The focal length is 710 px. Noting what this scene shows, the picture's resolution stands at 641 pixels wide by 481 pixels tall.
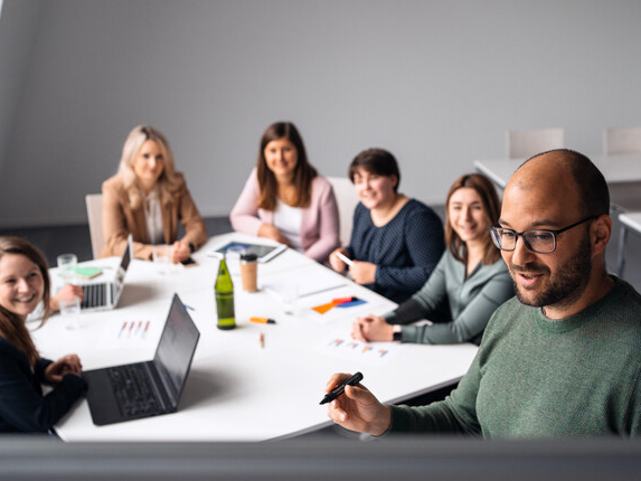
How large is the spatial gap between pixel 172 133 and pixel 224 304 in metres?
4.32

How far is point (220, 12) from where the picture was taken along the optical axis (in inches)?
260

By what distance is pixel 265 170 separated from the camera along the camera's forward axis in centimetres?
411

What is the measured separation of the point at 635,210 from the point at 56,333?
4.38 m

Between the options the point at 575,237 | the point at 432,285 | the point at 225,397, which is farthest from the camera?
the point at 432,285

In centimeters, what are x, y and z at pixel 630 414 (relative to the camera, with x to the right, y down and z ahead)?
(55, 31, 124)

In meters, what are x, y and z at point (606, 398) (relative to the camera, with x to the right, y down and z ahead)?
(0.51, 0.28, 1.26)

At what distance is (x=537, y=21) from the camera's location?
23.4 feet

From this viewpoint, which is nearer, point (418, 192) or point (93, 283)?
point (93, 283)

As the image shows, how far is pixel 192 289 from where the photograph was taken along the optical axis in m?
3.31

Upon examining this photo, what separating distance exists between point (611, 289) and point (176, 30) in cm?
590

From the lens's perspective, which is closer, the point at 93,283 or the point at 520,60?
the point at 93,283

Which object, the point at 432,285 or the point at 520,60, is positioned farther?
the point at 520,60

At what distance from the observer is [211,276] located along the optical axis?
3.46 meters

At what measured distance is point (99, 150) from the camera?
6752mm

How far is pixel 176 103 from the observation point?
6764mm

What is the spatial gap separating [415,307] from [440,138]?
4694 millimetres

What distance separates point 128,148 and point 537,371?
3.03 meters

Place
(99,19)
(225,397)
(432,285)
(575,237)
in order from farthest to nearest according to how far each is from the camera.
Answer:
(99,19)
(432,285)
(225,397)
(575,237)

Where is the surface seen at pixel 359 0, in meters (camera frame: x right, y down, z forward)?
(0.37, -2.28, 6.77)

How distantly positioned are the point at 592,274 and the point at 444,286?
1.69 meters

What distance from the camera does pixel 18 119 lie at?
6542mm

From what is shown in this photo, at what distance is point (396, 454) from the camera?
24 cm
